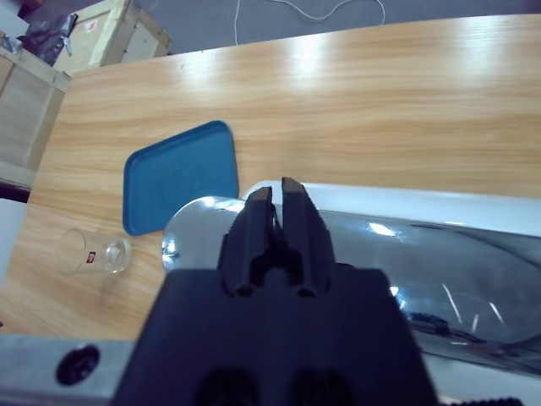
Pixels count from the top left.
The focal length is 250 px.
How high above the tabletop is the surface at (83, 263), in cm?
5.4 cm
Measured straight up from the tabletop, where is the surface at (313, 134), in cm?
0.0 cm
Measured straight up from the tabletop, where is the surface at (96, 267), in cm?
3.4 cm
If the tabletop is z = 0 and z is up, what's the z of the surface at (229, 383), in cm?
28.5 cm
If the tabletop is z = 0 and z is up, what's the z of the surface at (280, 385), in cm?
28.4 cm
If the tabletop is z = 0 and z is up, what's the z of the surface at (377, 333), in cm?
27.2 cm
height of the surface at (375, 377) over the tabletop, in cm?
27.9 cm
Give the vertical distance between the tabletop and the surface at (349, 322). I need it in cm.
27.2 cm
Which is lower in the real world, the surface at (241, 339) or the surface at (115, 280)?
The surface at (115, 280)
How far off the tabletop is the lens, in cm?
32.7 cm
